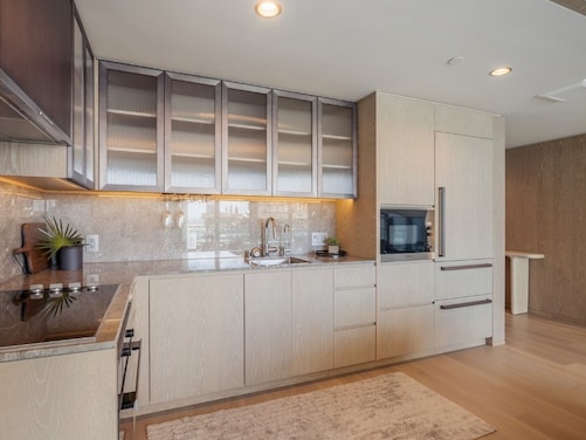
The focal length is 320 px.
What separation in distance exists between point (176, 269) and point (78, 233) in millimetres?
866

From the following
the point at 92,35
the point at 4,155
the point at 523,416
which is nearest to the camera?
the point at 4,155

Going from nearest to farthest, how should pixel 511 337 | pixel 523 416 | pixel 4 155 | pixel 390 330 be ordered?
pixel 4 155, pixel 523 416, pixel 390 330, pixel 511 337

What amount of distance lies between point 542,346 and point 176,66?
4145mm

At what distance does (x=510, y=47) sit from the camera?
1.97 metres

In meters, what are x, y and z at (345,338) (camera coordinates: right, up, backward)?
(0.40, -0.92, -2.59)

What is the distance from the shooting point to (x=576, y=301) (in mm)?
4106

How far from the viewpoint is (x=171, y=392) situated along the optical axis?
81.6 inches

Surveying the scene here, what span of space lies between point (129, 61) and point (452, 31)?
2026 mm

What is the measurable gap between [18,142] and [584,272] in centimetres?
547

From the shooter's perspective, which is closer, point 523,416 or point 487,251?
point 523,416

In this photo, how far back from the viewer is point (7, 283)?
1.64 m

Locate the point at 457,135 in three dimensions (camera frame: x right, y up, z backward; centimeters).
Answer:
(153, 79, -305)

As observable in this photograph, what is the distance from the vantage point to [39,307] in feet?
4.12

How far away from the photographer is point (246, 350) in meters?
2.26

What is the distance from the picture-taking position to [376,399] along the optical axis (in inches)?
89.7

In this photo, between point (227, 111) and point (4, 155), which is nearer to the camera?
point (4, 155)

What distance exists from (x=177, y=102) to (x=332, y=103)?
1329mm

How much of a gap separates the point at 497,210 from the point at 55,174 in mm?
3620

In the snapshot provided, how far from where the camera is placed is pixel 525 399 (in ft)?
7.71

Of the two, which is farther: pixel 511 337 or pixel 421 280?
pixel 511 337

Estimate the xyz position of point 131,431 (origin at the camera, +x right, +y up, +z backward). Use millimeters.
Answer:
(-947, -1228, -1911)

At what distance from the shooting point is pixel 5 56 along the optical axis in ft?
2.61
